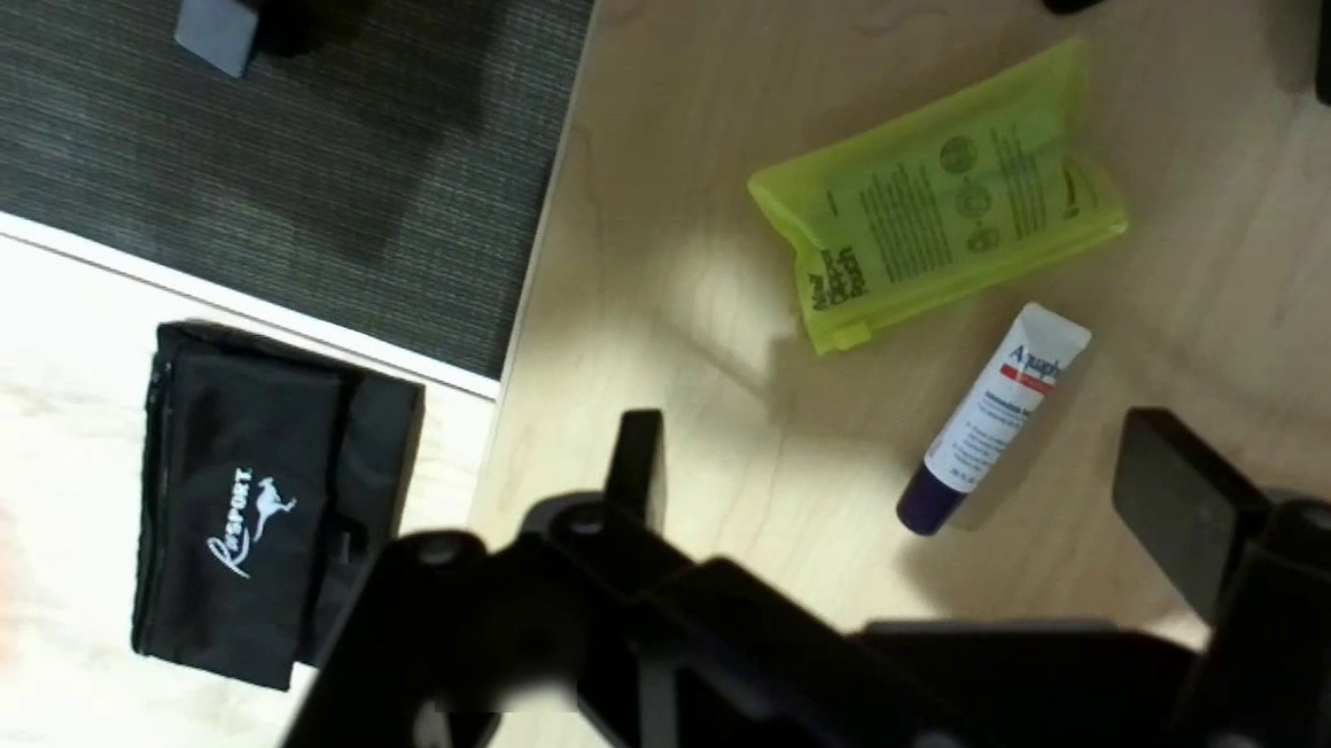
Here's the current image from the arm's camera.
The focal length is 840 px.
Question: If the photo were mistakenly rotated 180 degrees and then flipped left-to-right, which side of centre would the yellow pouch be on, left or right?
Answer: Right

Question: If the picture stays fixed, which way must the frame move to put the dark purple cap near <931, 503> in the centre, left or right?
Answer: Right

